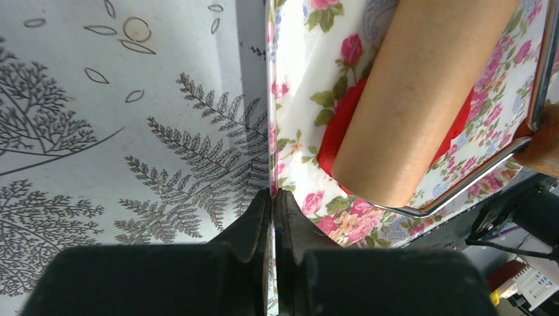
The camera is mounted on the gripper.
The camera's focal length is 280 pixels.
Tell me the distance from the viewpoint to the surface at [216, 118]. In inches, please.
It's roughly 4.6 inches from the lens.
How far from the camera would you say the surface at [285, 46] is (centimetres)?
Its depth is about 11.0 centimetres.
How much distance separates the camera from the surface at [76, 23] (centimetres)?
7.9 centimetres or so.
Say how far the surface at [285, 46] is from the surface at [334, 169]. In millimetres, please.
62 millimetres
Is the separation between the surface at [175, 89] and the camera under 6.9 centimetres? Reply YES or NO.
NO.
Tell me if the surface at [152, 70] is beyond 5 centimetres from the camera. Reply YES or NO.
YES.
